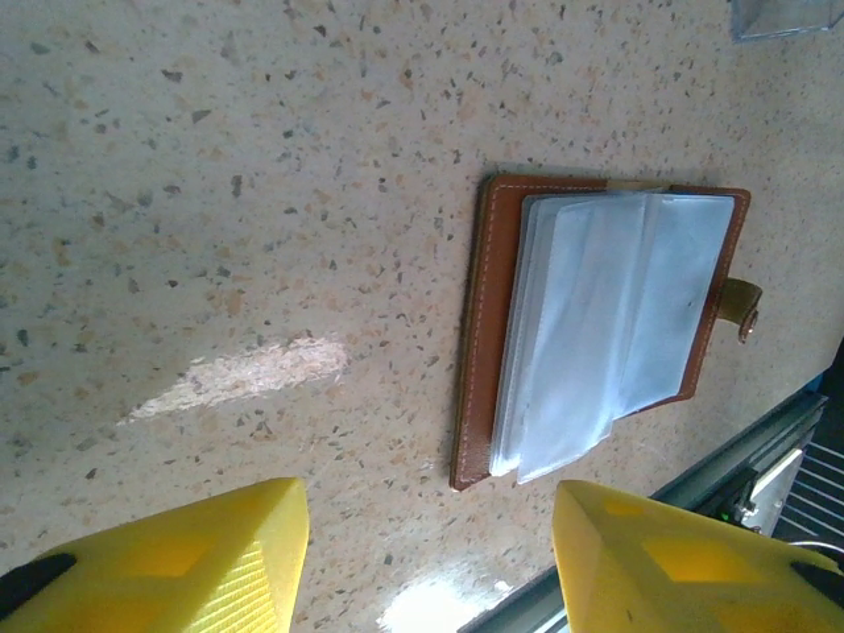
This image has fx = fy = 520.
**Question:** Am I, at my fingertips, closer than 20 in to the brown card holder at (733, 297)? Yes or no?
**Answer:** yes

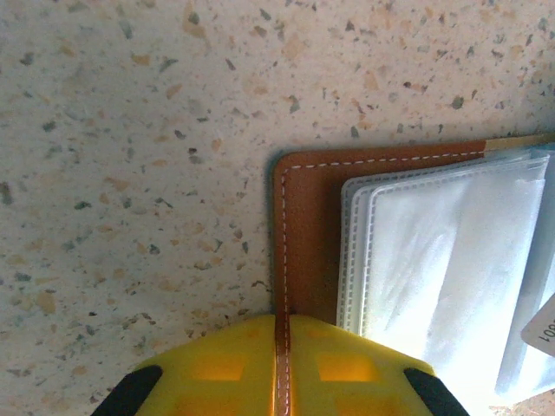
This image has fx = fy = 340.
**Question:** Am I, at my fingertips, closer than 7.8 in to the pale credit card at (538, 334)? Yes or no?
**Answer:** yes

